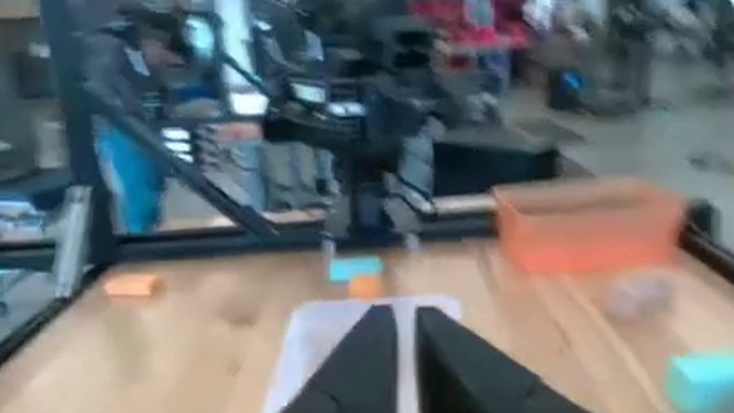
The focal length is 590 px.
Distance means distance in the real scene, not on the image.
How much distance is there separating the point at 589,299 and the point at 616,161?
394.8 cm

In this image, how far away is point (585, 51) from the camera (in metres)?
4.654

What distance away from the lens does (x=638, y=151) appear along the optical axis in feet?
14.471

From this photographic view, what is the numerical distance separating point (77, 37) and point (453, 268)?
21.44 inches

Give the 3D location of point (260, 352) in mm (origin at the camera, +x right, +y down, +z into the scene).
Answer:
(-98, 135, 537)

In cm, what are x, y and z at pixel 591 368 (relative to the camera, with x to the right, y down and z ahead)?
(18.1, 13.0, 46.9)

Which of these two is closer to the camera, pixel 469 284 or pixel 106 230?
pixel 469 284

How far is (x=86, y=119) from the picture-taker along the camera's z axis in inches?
30.07

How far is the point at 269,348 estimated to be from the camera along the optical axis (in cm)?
54.3

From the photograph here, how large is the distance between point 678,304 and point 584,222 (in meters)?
0.130

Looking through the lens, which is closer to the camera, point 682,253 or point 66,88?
point 682,253

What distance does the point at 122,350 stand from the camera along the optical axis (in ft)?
1.834

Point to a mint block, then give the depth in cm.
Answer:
(724, 382), 39.7 cm

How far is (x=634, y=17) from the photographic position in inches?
180.21

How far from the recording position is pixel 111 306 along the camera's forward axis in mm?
662

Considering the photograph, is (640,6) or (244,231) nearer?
(244,231)

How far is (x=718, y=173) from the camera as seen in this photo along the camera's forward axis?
12.880 feet

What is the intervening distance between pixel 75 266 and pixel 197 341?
0.260 meters
